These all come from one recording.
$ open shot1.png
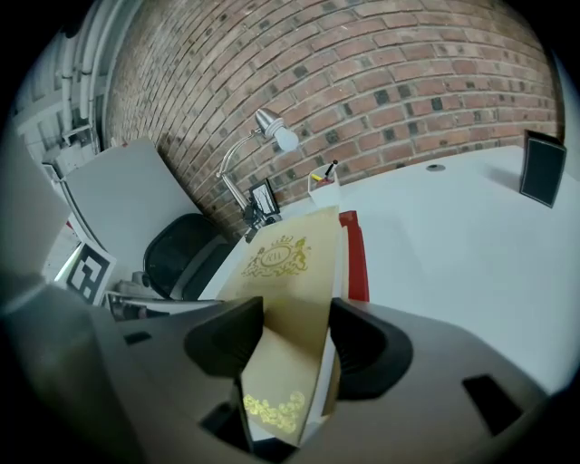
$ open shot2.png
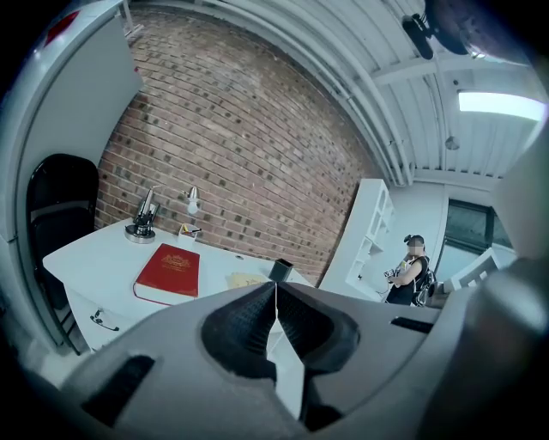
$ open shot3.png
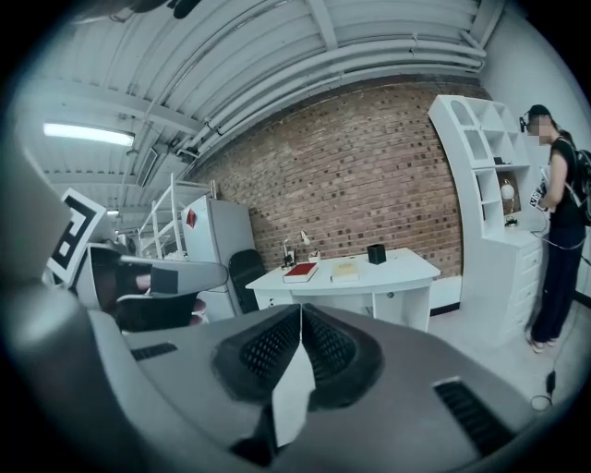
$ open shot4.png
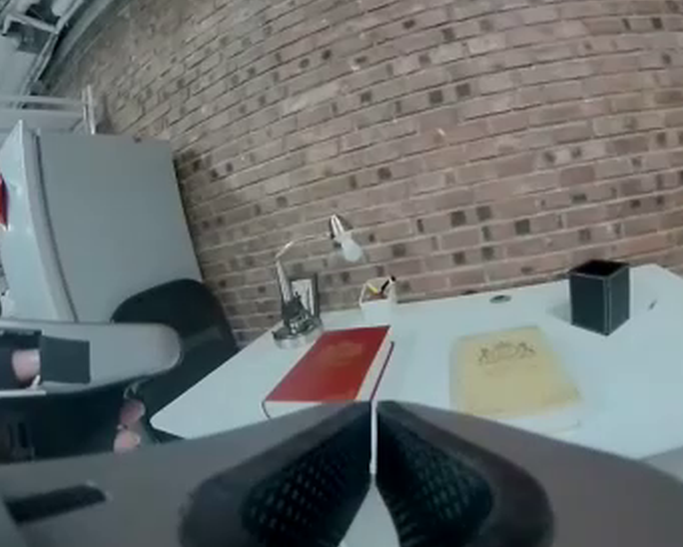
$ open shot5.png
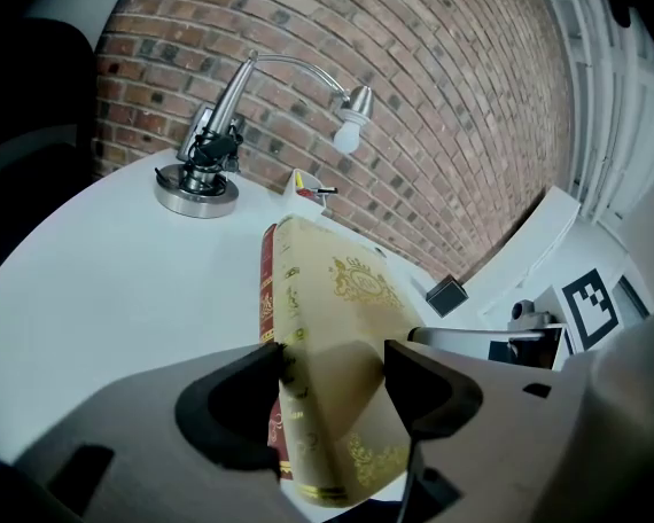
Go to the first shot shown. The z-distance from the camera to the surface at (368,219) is 27 cm.
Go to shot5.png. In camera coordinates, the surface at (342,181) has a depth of 49 cm.
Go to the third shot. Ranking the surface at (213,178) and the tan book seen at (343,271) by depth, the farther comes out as the surface at (213,178).
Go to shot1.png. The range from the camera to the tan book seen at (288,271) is 12 cm.
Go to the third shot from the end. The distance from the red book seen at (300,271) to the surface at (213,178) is 191 cm.
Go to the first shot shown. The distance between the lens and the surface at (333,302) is 8 cm.
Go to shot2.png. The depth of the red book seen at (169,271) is 31 cm.
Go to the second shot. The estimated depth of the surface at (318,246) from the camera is 126 cm.
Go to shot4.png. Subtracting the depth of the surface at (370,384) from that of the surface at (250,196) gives 52 cm.
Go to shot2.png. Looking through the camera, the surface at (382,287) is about 142 cm away.
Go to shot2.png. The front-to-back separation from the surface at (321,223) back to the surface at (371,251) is 54 cm.
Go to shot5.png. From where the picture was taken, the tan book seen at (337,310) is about 10 cm away.
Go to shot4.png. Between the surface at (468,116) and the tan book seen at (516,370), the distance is 66 cm.
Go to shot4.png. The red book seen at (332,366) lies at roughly 55 cm from the camera.
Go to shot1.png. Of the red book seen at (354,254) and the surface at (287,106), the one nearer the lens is the red book seen at (354,254).
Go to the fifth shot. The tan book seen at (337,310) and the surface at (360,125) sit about 32 cm from each other.
